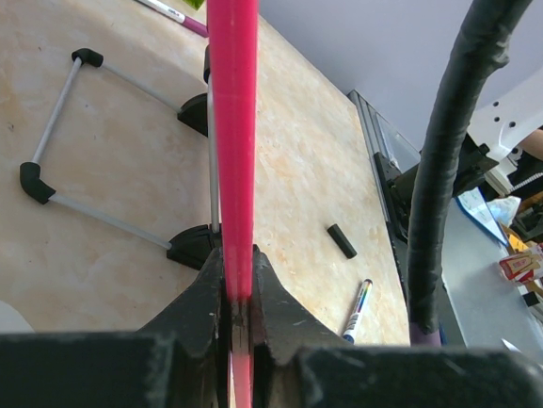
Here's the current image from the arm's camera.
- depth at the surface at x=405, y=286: 0.528 m
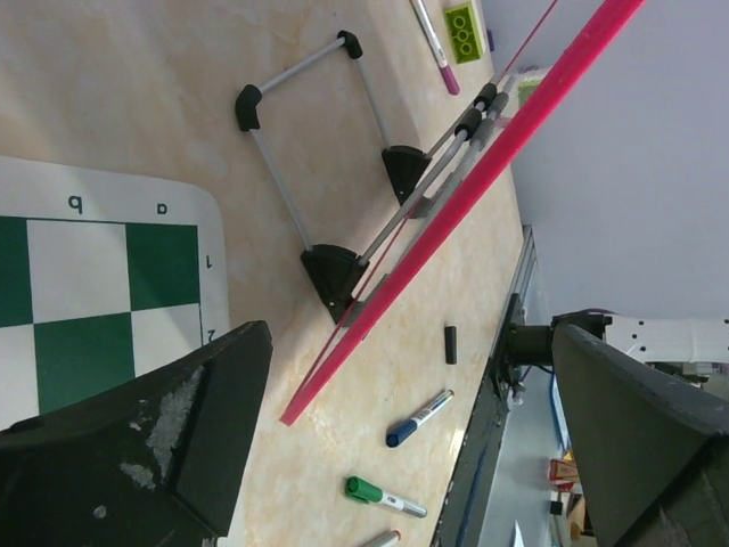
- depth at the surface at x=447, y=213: 0.137 m
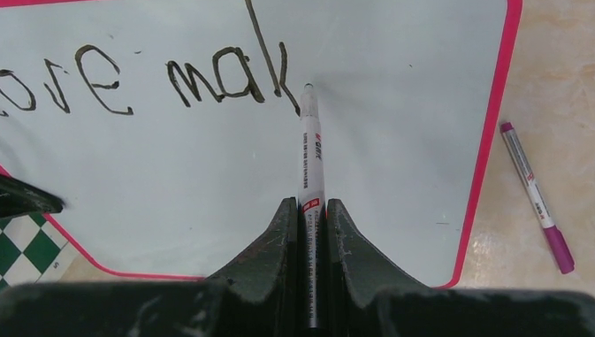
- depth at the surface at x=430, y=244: 0.287 m
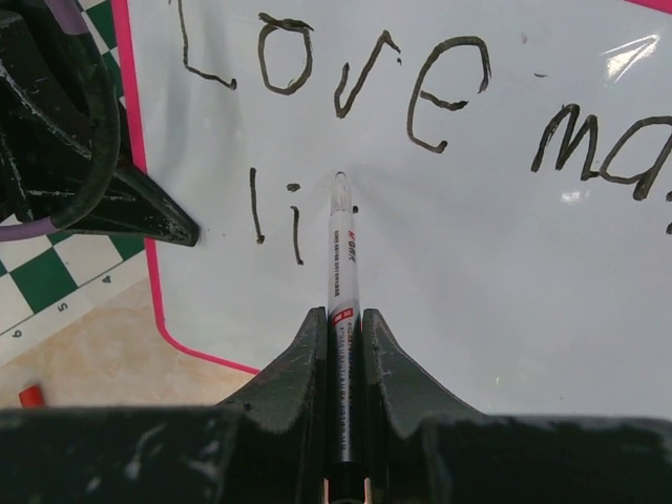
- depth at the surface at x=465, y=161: 0.188 m
